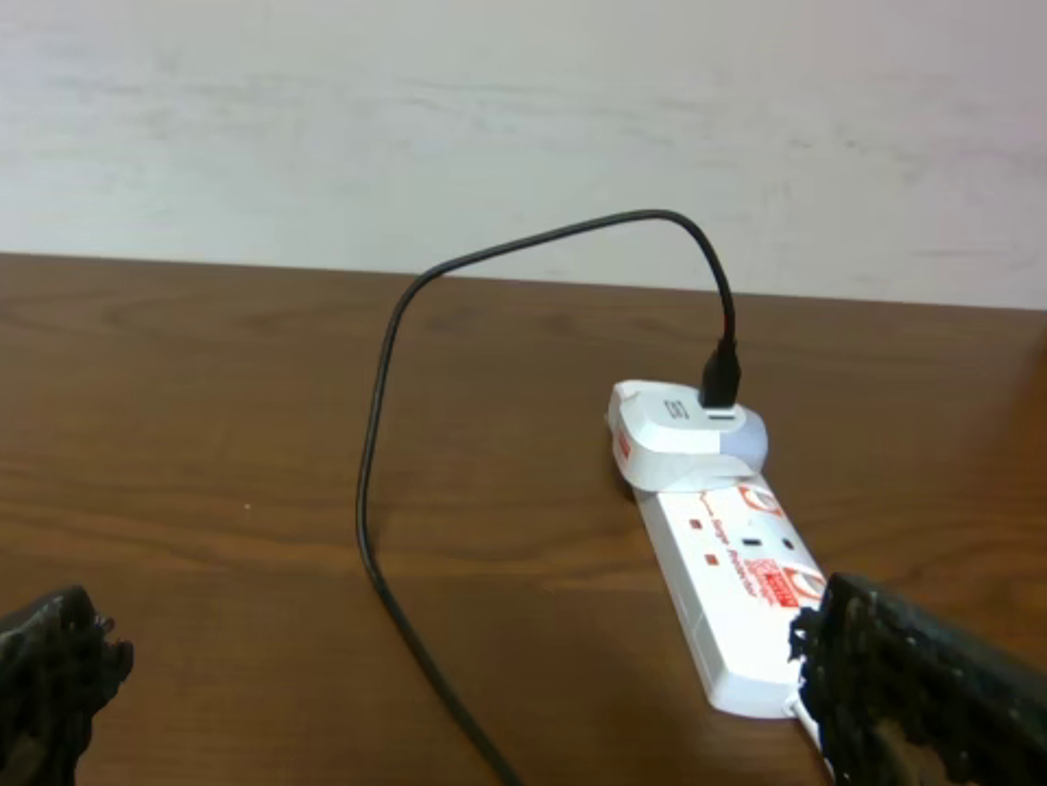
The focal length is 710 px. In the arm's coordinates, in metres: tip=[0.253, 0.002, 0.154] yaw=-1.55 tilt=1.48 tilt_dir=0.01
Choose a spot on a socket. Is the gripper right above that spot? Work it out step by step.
Socket: at (736, 573)
Going straight down, the gripper lands: below the image
Error right in the image: about 0.127 m
Error up in the image: about 0.154 m
Image right, in the arm's axes = (cos(yaw), sin(yaw)) = (cos(-1.55), sin(-1.55)) = (0.021, -1.000)
Image up, in the arm's axes = (-sin(yaw), cos(yaw)) = (1.000, 0.021)
Move = error right * image right + error up * image up = 0.127 * (0.021, -1.000) + 0.154 * (1.000, 0.021) = (0.157, -0.124) m
New position = tip + move = (0.253, 0.002) + (0.157, -0.124) = (0.410, -0.122) m
Distance to move = sqrt(0.157^2 + (-0.124)^2) = 0.200 m
Lined up (within 0.02 m)? 0.200 >= 0.02, so no
